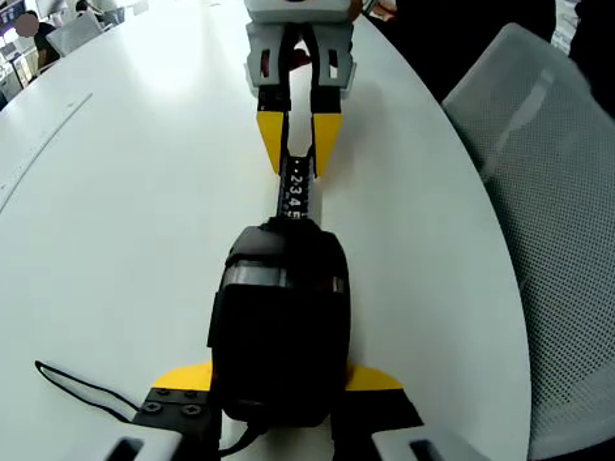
Pixel <286, 190> and pixel <209, 133> differ in depth, and the closer of them is pixel <286, 190>.
Of pixel <167, 358> and pixel <145, 115>, the one farther from the camera is pixel <145, 115>.
When pixel <303, 436> and pixel <319, 120> are compared by camera distance, the farther is pixel <319, 120>.
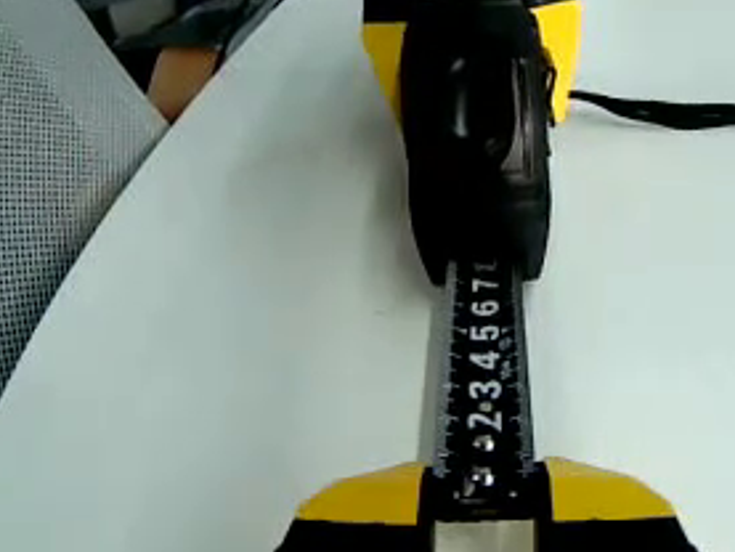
Pixel <319, 118> and pixel <707, 428> differ in depth, and the closer of them is pixel <707, 428>.
Of pixel <622, 59> and pixel <311, 436>, the one farther from the camera is pixel <622, 59>.
When pixel <72, 364> and pixel <35, 229> are compared by camera distance, the farther is pixel <35, 229>.
